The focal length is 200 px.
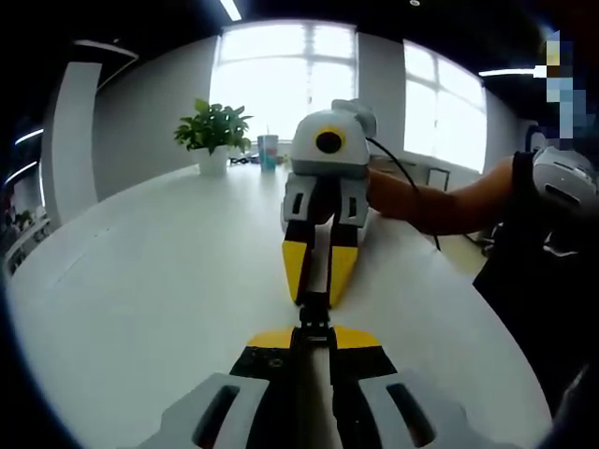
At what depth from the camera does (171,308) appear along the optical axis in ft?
0.433

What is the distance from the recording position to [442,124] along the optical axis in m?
1.902

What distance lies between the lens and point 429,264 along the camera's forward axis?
20.7 cm

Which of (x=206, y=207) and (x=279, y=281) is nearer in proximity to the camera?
(x=279, y=281)

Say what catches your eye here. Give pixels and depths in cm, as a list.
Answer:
- black buckle (314,316): 13.4 cm
- potted plant (212,133): 67.6 cm
- cup (269,150): 74.4 cm
- white tabletop (159,271): 17.3 cm

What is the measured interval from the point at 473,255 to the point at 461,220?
6.755ft

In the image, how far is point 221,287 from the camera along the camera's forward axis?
0.541ft

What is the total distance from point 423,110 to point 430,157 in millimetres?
637

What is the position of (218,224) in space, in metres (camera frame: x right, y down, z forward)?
(-0.142, -0.017, 0.290)

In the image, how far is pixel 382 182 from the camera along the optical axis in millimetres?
296

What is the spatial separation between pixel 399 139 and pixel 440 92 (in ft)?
3.573

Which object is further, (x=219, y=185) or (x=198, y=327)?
(x=219, y=185)

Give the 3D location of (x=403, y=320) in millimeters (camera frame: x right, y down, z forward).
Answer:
(76, 67, 135)

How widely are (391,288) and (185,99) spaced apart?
2662 millimetres

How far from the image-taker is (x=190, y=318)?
4.99 inches

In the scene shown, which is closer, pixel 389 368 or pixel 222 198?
pixel 389 368

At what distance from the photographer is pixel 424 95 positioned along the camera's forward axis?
1742mm

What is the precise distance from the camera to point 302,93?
184.5 centimetres
